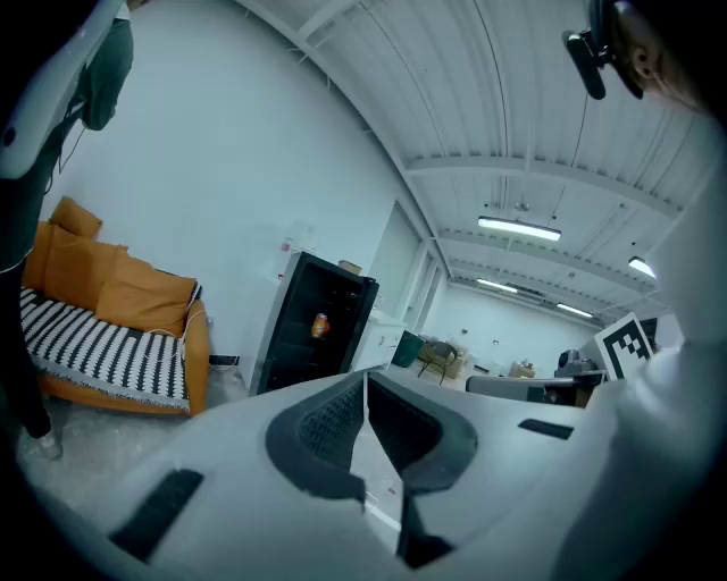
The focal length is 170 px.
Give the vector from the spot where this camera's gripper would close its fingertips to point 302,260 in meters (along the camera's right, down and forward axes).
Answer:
(-0.258, -0.174, 0.564)

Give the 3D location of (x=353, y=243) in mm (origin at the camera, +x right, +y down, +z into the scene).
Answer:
(-111, -520, 1872)

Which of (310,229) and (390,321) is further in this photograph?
(390,321)

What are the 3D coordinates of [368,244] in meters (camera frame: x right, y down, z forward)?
(0.060, -0.559, 2.068)

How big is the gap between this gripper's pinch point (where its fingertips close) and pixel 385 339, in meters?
2.098

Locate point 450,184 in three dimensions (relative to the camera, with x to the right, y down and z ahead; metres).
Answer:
(1.260, -1.539, 2.106)

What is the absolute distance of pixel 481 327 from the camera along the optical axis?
4.468 m

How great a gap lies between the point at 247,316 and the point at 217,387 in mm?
573

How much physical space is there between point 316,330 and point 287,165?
1.251 m

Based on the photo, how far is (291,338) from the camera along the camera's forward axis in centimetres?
97.6

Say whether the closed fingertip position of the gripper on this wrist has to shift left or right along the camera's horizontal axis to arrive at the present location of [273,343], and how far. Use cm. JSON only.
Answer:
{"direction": "left", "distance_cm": 39.2}

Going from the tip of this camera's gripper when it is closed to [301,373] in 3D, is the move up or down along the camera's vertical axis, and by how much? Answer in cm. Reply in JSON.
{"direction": "down", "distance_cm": 51.5}

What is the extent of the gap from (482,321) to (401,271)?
3.297 meters

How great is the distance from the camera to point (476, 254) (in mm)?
3758

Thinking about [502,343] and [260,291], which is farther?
[502,343]

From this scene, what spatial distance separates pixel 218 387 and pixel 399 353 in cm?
266.1

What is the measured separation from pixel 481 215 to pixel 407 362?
292.5cm

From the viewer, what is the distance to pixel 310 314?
1.009m

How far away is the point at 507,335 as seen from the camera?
13.337ft

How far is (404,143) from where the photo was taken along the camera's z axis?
5.617 ft

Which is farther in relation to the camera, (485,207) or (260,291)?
(485,207)

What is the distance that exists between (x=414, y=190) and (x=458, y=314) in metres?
4.031

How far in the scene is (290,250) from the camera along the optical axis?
113.7 cm

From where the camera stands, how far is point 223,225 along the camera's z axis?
89.3 cm

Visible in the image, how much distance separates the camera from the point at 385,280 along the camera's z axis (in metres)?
2.949

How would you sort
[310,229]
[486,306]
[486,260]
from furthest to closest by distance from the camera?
[486,306] > [486,260] > [310,229]

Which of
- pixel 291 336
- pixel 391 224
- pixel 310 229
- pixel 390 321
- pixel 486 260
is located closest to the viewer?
pixel 291 336
